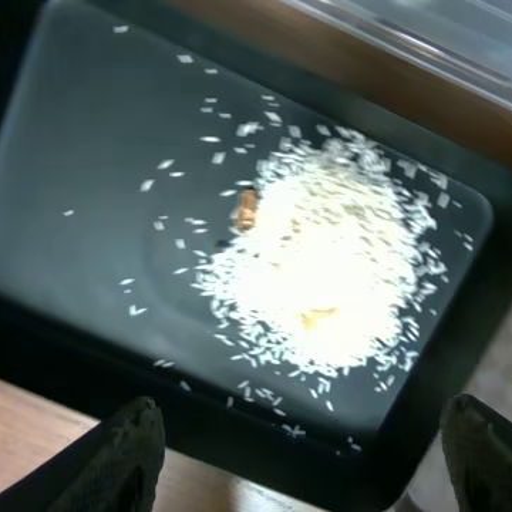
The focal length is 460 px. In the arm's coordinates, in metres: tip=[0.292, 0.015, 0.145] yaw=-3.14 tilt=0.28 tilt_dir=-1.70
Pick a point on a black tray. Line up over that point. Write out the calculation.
Black tray: at (14, 310)
Going straight down, the gripper lands at: (285, 270)
Error right in the picture ≈ -0.148 m
Error up in the picture ≈ -0.025 m
Picture right, in the arm's axes = (cos(yaw), sin(yaw)) = (cos(-3.14), sin(-3.14)) = (-1.000, -0.002)
Picture up, in the arm's axes = (-sin(yaw), cos(yaw)) = (0.002, -1.000)
Move = error right · picture right + error up · picture up = -0.148 · (-1.000, -0.002) + (-0.025) · (0.002, -1.000) = (0.148, 0.025) m
Goal = tip + move = (0.292, 0.015) + (0.148, 0.025) = (0.440, 0.040) m
Length of the move = √(0.148² + 0.025²) = 0.150 m
Lined up to begin with (within 0.02 m)? 0.150 ≥ 0.02, so no
